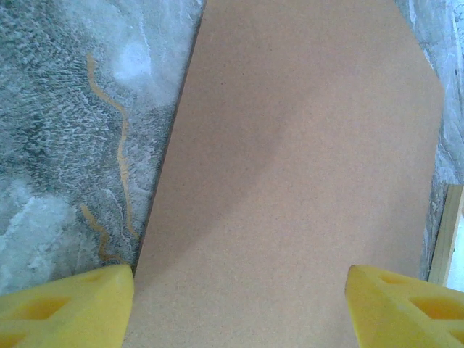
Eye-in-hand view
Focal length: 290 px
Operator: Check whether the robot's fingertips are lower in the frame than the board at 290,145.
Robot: Yes.
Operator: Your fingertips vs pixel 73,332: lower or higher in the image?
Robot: Higher.
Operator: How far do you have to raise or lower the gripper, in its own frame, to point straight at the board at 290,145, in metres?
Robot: Up by 0.022 metres.
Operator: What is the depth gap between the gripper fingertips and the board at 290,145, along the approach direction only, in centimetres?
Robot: Approx. 7.1 centimetres.
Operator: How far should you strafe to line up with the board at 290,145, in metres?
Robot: Right by 0.026 metres.
